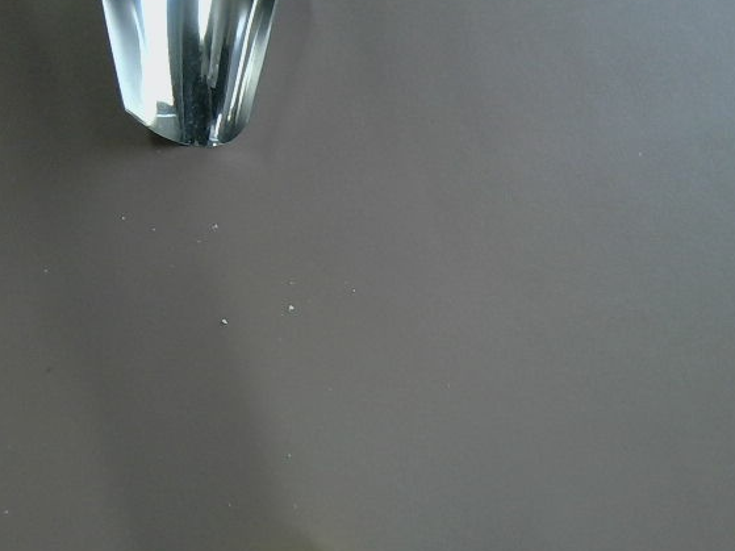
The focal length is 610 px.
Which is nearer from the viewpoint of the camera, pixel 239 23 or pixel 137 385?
pixel 239 23

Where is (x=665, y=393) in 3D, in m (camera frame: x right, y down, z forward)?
(0.177, 0.070, 0.358)

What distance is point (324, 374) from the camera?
0.36m

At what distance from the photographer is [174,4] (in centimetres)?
32.2

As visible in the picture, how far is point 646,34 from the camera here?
0.35 metres

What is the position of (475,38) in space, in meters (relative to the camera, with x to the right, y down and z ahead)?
(0.062, -0.136, 0.348)

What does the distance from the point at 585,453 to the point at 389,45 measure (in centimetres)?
26.5

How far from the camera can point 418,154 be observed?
0.35m

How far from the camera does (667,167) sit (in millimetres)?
351

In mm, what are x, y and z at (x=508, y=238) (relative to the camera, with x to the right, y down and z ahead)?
(82, -22, 354)

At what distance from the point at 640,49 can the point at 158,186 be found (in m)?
0.29

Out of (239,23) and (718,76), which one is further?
(718,76)

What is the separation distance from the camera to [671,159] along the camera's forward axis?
351 mm

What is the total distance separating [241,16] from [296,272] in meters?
0.14

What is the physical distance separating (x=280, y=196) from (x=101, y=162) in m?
0.10

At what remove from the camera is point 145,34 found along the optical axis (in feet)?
1.06

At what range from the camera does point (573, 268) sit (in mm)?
355

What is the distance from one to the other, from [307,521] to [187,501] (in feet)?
0.24

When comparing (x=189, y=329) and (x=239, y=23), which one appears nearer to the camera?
(x=239, y=23)

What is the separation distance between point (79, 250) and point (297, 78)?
6.33 inches

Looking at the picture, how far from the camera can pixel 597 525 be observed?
1.191ft
